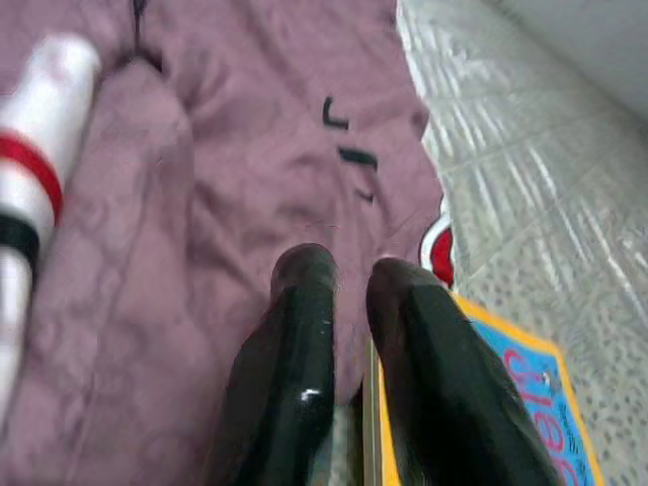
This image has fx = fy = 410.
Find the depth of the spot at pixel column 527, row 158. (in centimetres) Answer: Somewhere near 53.0 centimetres.
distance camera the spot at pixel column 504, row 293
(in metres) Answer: 0.326 metres from the camera.
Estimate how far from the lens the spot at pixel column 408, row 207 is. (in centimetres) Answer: 26.5 centimetres or so.
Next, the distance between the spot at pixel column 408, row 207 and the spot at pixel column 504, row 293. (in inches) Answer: Roughly 4.9 inches in a straight line.
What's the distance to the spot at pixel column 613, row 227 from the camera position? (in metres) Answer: That's 0.539 metres.
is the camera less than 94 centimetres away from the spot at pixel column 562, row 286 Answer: yes
